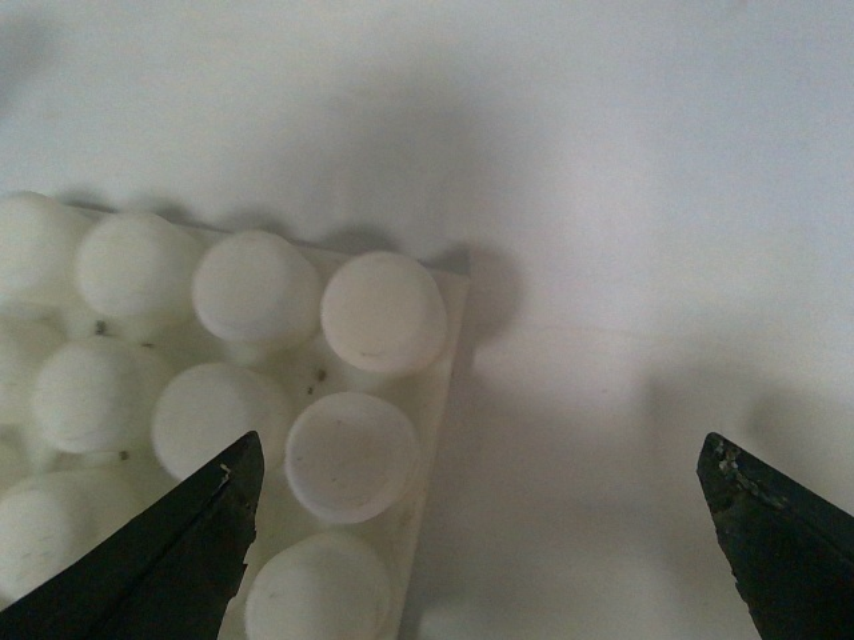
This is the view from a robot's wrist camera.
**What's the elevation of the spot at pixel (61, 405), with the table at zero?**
3.2 cm

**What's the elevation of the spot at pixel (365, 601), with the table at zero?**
2.5 cm

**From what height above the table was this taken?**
13.5 cm

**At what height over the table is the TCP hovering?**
3.3 cm

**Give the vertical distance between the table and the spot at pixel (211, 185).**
0.0 cm

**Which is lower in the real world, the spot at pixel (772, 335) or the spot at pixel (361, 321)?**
the spot at pixel (772, 335)

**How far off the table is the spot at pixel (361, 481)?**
3.0 cm

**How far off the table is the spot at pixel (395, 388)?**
1.6 cm

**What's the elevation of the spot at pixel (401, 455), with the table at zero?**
2.8 cm

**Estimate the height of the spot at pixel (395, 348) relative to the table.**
2.6 cm

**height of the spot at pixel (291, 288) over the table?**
2.9 cm

